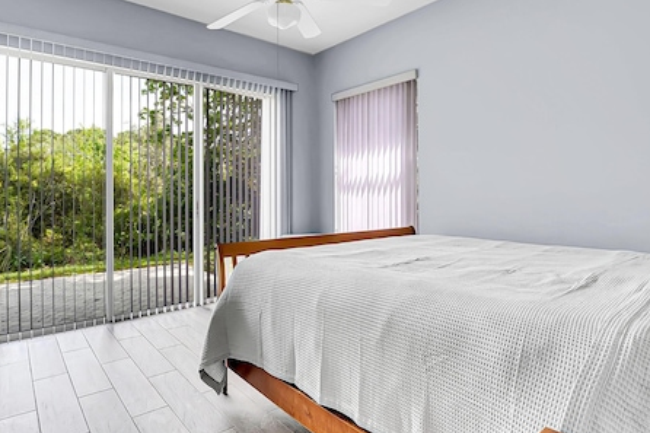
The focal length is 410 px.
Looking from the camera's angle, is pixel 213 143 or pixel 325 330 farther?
pixel 213 143

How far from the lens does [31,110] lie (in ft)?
9.16

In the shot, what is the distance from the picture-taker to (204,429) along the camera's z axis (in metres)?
1.87

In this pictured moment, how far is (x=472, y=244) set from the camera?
2662 mm

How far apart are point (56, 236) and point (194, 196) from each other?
45.8 inches

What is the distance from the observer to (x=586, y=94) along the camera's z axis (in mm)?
2757

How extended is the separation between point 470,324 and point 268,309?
34.1 inches

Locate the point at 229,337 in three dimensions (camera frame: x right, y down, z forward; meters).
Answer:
(-0.46, 0.57, 1.96)

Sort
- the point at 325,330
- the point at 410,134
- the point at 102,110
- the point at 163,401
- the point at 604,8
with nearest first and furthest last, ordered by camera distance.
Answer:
the point at 325,330, the point at 163,401, the point at 604,8, the point at 102,110, the point at 410,134

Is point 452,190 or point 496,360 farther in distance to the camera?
point 452,190

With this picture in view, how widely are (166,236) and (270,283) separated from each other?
2.08 meters

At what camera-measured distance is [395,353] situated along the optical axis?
1299 mm

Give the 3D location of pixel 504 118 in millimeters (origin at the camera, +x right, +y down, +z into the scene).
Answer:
(1319, -735, 3157)

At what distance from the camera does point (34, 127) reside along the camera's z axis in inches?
110

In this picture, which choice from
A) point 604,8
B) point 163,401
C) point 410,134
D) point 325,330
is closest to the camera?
point 325,330

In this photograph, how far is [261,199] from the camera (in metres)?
4.37

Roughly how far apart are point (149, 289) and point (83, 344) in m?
0.77

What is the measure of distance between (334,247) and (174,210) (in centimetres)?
185

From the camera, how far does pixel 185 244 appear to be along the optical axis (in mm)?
3673

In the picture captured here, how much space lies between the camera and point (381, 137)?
403 cm

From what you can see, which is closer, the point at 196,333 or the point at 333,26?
the point at 196,333

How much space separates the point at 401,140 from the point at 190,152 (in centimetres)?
196

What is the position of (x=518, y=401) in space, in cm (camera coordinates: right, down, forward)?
(45, 43, 106)
